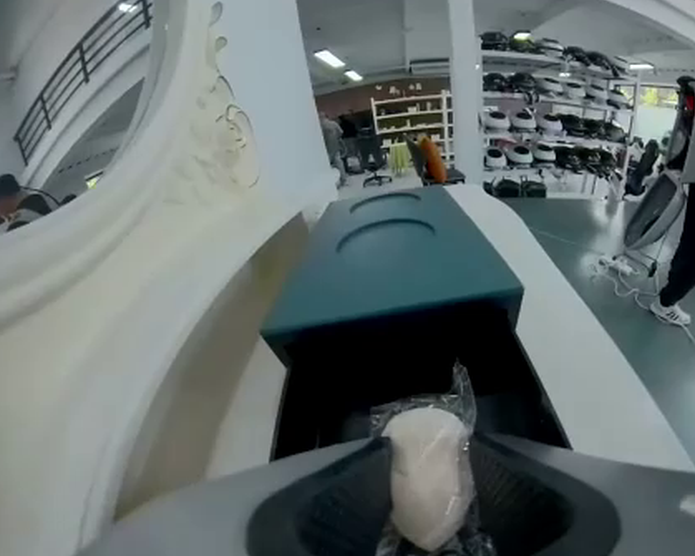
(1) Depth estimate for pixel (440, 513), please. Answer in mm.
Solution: 72 millimeters
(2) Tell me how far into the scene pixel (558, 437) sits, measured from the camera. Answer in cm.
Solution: 7.6 centimeters
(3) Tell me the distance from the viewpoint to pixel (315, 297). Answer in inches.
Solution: 6.8 inches
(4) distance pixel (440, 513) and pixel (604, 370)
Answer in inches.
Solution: 6.9 inches
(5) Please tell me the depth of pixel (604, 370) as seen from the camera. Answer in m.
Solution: 0.121 meters
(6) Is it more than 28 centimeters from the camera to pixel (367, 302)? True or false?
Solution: false
